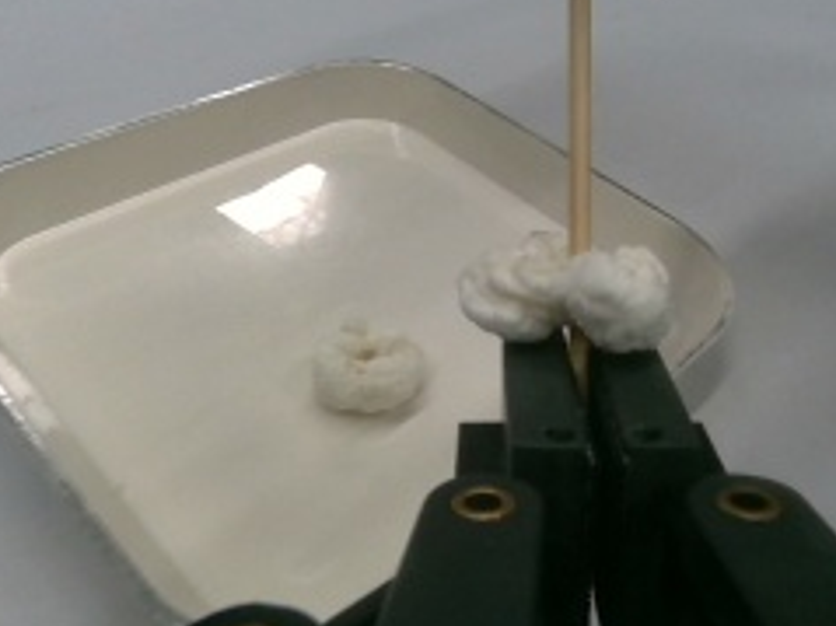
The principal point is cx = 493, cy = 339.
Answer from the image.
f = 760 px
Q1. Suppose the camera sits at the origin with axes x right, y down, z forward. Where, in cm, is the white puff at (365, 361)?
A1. -2.7, 0.5, 16.2

